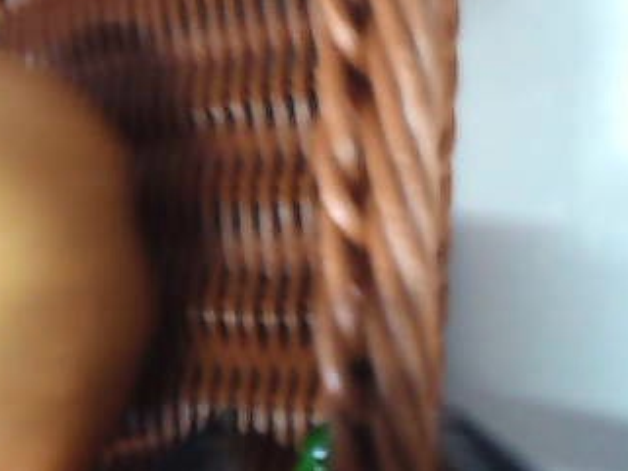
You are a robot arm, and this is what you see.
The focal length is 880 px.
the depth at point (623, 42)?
Depth: 153mm.
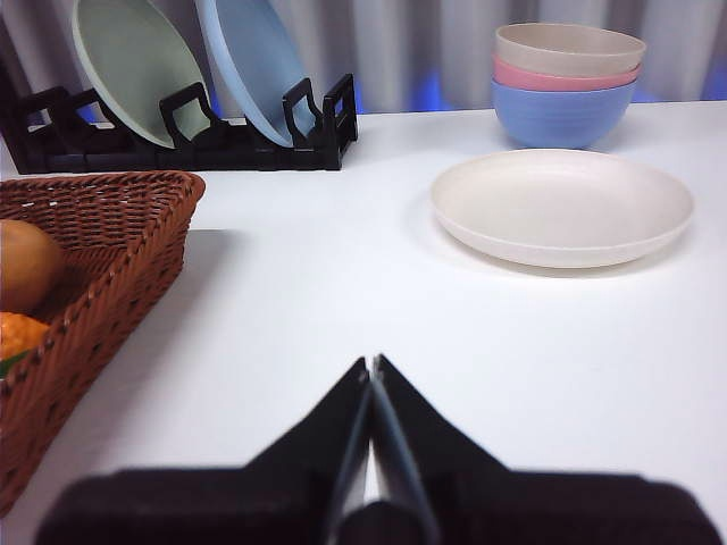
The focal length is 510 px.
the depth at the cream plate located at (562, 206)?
Depth: 437mm.
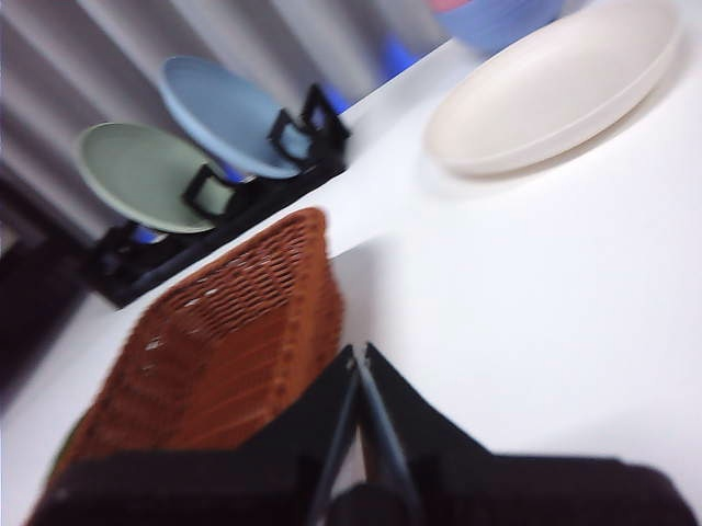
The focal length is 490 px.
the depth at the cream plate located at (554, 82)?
Depth: 413mm.
